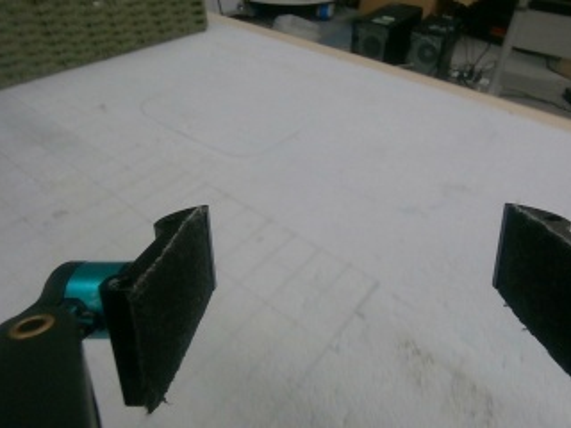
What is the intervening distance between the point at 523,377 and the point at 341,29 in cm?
281.0

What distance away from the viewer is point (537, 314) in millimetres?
81

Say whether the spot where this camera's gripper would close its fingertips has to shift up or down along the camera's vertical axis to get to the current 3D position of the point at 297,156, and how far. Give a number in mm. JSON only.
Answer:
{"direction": "up", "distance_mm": 51}

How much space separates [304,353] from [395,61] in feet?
5.671

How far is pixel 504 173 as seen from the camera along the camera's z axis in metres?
0.285

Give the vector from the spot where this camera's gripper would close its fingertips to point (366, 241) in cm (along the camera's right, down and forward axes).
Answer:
(3.2, 1.0, 12.1)

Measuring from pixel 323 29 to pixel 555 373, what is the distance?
2792 mm

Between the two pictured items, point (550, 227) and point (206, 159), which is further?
point (206, 159)

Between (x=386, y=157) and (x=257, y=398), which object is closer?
(x=257, y=398)

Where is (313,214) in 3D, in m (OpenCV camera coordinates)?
(0.018, 0.000, 0.250)

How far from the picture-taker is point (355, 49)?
64.85 inches

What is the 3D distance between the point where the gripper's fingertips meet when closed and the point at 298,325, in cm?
9.4

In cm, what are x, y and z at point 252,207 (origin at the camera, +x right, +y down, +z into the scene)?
(-2.1, -0.4, 25.6)

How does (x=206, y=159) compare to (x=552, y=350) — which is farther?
(x=206, y=159)

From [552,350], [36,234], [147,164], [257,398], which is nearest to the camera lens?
[552,350]

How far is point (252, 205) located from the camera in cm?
25.7

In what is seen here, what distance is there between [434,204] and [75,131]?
28.8 centimetres

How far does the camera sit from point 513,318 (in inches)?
7.54

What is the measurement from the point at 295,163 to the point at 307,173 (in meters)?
0.016

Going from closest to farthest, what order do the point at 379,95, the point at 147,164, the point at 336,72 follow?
the point at 147,164, the point at 379,95, the point at 336,72

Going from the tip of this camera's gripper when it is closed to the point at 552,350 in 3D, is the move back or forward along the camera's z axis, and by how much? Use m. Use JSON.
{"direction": "back", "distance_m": 0.035}

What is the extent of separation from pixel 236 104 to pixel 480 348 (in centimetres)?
28.6

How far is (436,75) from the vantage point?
1642mm

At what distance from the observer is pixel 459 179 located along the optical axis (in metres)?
0.280

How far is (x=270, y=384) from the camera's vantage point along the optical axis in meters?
0.170

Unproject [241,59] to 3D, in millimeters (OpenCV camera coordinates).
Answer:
(-49, -177, 448)

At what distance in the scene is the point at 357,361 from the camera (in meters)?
0.176
